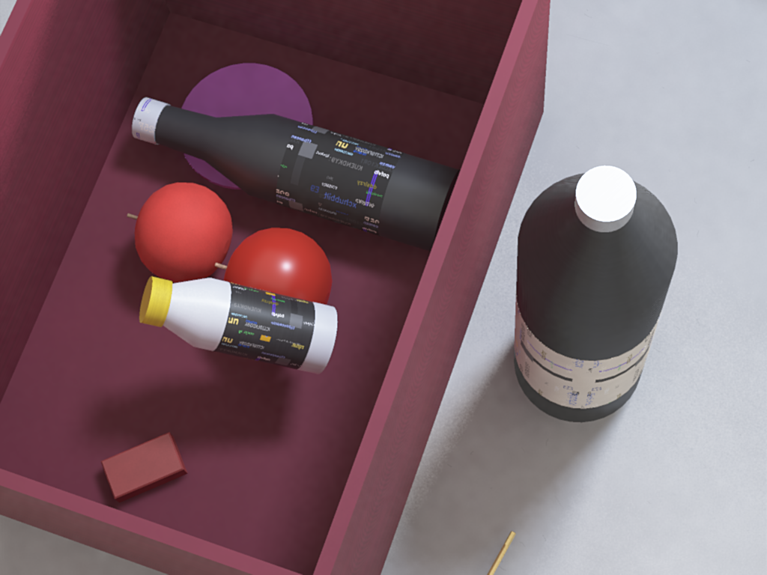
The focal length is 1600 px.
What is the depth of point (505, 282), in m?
1.12
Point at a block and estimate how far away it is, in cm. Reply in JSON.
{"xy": [144, 467], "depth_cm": 107.9}
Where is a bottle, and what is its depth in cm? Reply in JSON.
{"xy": [311, 169], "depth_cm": 108.9}
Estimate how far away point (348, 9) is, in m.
1.09
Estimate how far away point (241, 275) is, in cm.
105.9
